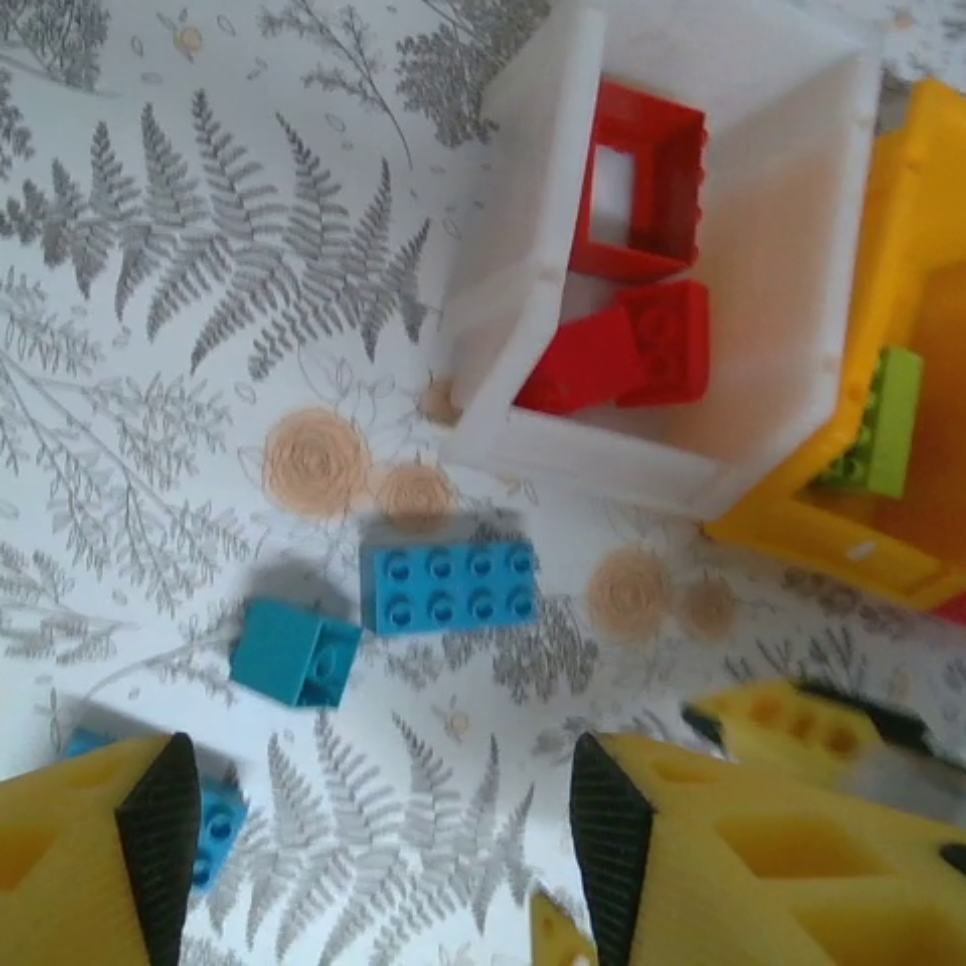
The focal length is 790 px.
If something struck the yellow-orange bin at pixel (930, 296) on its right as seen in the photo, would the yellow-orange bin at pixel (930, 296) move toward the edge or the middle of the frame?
the middle
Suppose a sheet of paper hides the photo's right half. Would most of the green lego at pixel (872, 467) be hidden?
yes
